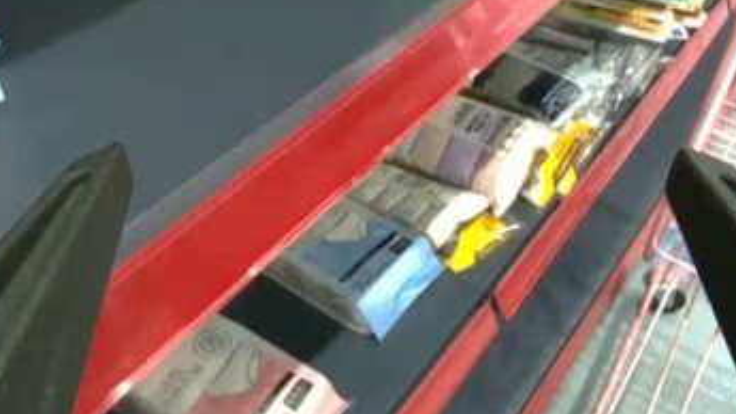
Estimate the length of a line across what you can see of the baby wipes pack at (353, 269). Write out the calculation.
Real size ≈ 13.0 cm
Opposite edges: (325, 312), (388, 218)
Size in pixels = √((388 − 325)² + (312 − 218)²) = 113 px
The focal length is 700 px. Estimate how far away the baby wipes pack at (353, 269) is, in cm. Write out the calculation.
Distance = focal length × real size ÷ size in pixels = 700 × 13.0 ÷ 113 = 80.5 cm
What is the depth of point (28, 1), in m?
0.406
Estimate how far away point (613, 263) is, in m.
1.328
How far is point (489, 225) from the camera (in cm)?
83.9
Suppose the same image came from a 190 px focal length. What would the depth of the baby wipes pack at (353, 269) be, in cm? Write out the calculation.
Distance = focal length × real size ÷ size in pixels = 190 × 13.0 ÷ 113 = 21.9 cm
